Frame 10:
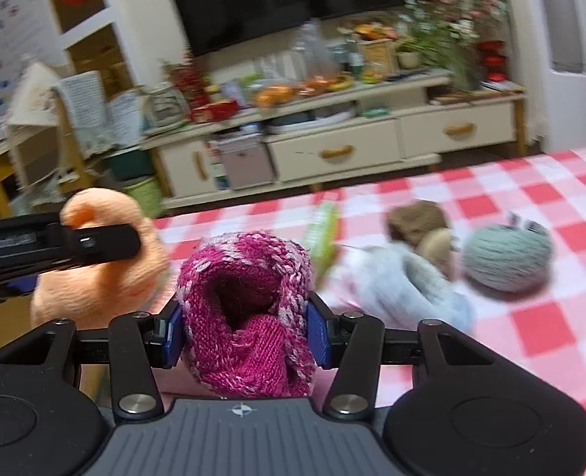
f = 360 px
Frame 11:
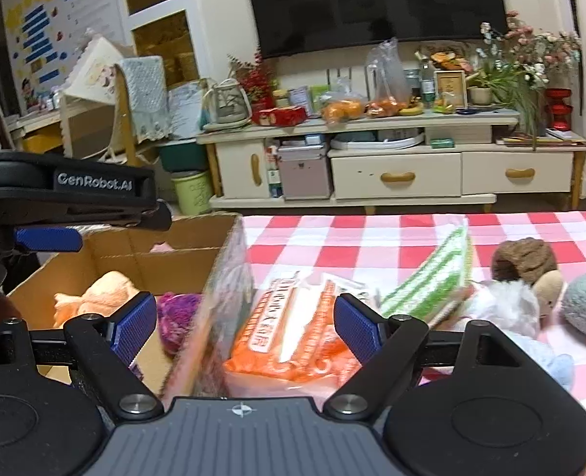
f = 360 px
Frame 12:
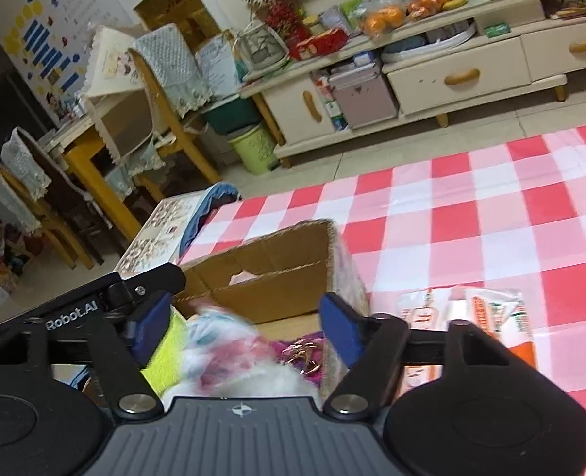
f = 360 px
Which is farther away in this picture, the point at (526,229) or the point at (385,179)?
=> the point at (385,179)
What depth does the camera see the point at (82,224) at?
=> ~1.717 m
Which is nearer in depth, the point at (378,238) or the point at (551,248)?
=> the point at (551,248)
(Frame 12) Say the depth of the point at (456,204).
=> ~0.338 m
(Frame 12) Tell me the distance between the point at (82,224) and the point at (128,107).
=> ~0.784 m
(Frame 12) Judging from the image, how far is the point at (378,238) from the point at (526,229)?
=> ~0.151 m
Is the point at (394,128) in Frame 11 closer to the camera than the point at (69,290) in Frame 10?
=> no
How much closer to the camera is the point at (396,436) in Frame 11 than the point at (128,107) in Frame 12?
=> 1.250 m
